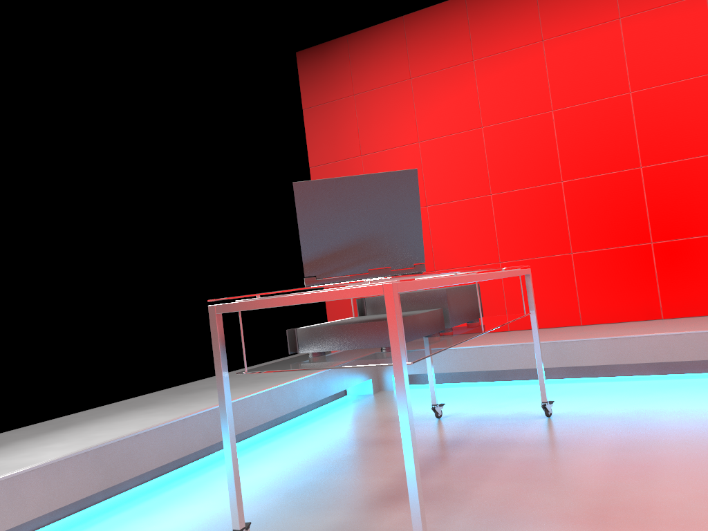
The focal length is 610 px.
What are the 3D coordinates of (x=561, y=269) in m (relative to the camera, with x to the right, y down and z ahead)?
(1.44, 0.03, 4.25)

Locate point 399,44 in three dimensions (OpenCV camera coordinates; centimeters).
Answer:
(36, -172, 478)

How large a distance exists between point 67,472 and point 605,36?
401 cm

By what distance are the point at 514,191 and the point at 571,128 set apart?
563mm

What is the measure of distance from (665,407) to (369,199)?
6.08 ft

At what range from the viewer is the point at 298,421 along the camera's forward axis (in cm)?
335

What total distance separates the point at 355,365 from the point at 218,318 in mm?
400

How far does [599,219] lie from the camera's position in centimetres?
413

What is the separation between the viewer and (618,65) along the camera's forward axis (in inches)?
160

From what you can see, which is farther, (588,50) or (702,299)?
(588,50)

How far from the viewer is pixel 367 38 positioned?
4907 mm

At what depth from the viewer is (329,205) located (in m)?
1.65

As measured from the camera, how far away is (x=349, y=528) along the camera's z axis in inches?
68.5

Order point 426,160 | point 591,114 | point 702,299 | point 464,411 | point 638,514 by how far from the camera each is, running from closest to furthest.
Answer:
point 638,514 → point 464,411 → point 702,299 → point 591,114 → point 426,160

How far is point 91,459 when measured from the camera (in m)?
2.06

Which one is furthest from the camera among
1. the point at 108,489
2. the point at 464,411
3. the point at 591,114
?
the point at 591,114

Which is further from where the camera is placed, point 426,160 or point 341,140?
point 341,140

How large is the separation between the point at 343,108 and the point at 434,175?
0.98 m

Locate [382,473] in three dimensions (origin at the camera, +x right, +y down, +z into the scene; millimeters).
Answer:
(101, 754, 2217)

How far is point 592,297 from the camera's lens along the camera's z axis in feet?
13.7

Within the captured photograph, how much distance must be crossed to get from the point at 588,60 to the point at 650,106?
524 mm

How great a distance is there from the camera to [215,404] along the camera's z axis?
269 centimetres

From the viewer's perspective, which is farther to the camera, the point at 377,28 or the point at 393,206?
the point at 377,28
